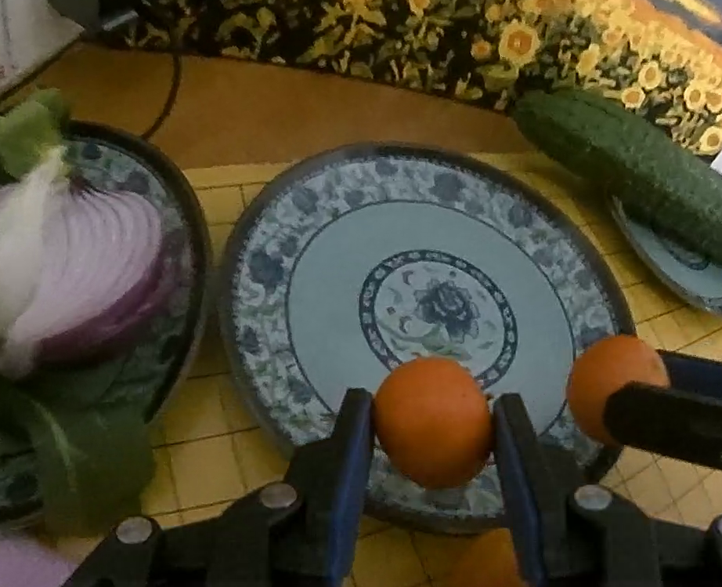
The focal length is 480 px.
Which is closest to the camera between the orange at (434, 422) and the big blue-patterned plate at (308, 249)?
the orange

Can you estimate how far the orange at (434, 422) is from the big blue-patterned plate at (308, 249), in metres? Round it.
about 0.11 metres

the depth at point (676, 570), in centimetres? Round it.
about 6 centimetres

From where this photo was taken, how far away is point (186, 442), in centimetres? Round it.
about 15 centimetres

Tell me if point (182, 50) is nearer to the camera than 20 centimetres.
no

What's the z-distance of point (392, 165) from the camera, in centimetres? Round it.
about 23 centimetres

